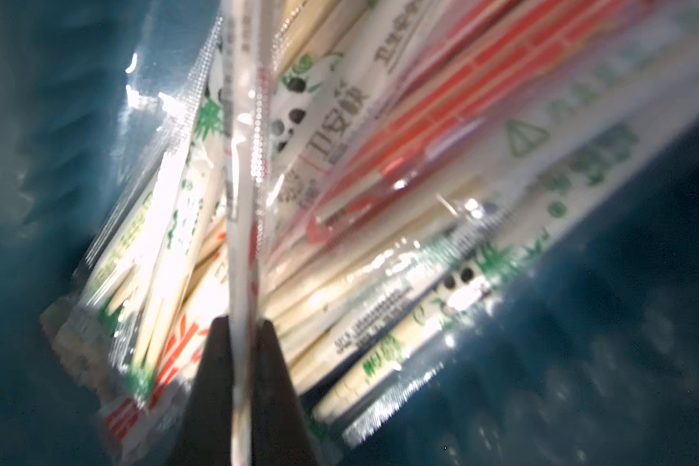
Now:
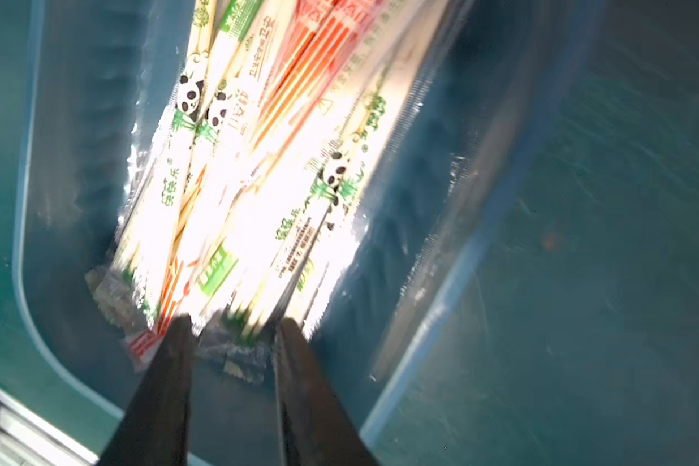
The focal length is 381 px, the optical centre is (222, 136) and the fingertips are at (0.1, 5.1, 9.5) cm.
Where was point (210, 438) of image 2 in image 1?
out of view
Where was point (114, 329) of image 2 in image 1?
[83, 393]
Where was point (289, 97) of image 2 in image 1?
[443, 111]
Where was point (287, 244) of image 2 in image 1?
[360, 313]
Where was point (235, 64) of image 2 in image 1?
[332, 25]
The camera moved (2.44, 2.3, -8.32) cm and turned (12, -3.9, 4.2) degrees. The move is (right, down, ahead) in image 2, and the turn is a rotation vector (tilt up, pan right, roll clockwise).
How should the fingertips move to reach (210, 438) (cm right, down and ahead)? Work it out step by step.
Match in image 1: out of view, so can't triangulate
Depth by eye ≈ 17.3 cm
Right of the camera ≈ -0.6 cm
Down from the camera ≈ 12.8 cm
From the fingertips = (right, down, depth) - fingertips = (-0.6, 12.8, 17.3) - (0.1, 5.1, 9.5) = (-0.7, 7.7, 7.8) cm
Between the fingers? no
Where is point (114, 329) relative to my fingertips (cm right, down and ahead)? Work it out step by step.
Match in image 1: (83, 393)
Lens distortion: small
With the camera's turn undone = (83, 393) rotated by (-12, 3.9, -4.2) degrees = (114, 533)
Disparity in y = 533 - 329 = 204 px
Pixels from centre = 533 - 136 = 397 px
Depth = (focal length × move down - pixels from centre × move ahead) / disparity = (381 × 2.3 - 397 × (-8.32)) / 204 = (876.3 - (-3303.04)) / 204 = 4179.34 / 204 = 20.5 cm
Right of the camera ≈ -5.8 cm
Down from the camera ≈ 9.7 cm
From the fingertips = (right, down, depth) - fingertips = (-5.8, 9.7, 20.5) - (0.1, 5.1, 9.5) = (-5.9, 4.6, 11.0) cm
Between the fingers? no
